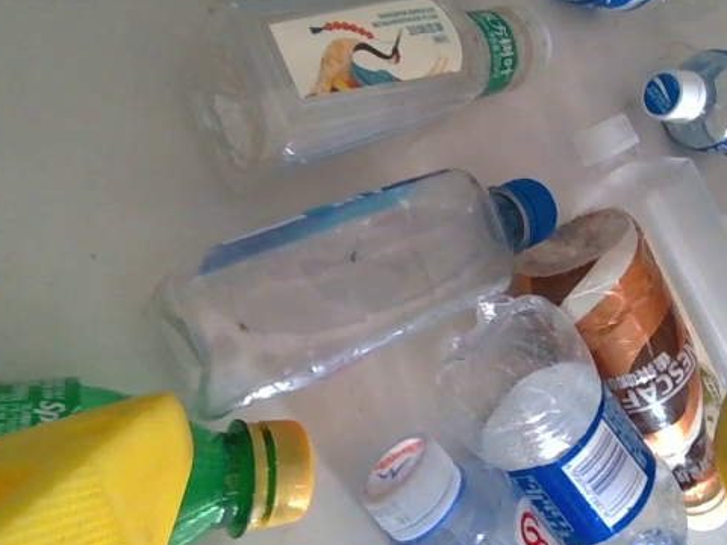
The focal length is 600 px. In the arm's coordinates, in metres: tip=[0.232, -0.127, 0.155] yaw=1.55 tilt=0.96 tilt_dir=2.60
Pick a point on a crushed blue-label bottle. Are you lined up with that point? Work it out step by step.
Crushed blue-label bottle: pixel (582, 447)
Where the gripper would land, going straight down: (246, 421)
Offset right in the image ≈ 0.115 m
Offset up in the image ≈ -0.010 m
Image right, in the arm's axes = (cos(yaw), sin(yaw)) = (cos(1.55), sin(1.55)) = (0.021, 1.000)
Image up, in the arm's axes = (-sin(yaw), cos(yaw)) = (-1.000, 0.021)
Move = offset right × image right + offset up × image up = 0.115 × (0.021, 1.000) + (-0.010) × (-1.000, 0.021) = (0.012, 0.115) m
Target = tip + move = (0.232, -0.127) + (0.012, 0.115) = (0.244, -0.012) m
Distance to move = √(0.012² + 0.115²) = 0.116 m
Lined up (within 0.02 m)? 0.116 ≥ 0.02, so no
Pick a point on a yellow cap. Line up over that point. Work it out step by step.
Yellow cap: pixel (291, 473)
Where the gripper would land, going straight down: (246, 421)
Offset right in the image ≈ 0.013 m
Offset up in the image ≈ -0.014 m
Image right, in the arm's axes = (cos(yaw), sin(yaw)) = (cos(1.55), sin(1.55)) = (0.021, 1.000)
Image up, in the arm's axes = (-sin(yaw), cos(yaw)) = (-1.000, 0.021)
Move = offset right × image right + offset up × image up = 0.013 × (0.021, 1.000) + (-0.014) × (-1.000, 0.021) = (0.014, 0.013) m
Target = tip + move = (0.232, -0.127) + (0.014, 0.013) = (0.246, -0.114) m
Distance to move = √(0.014² + 0.013²) = 0.019 m
Already lined up (within 0.02 m)? 0.019 < 0.02, so yes
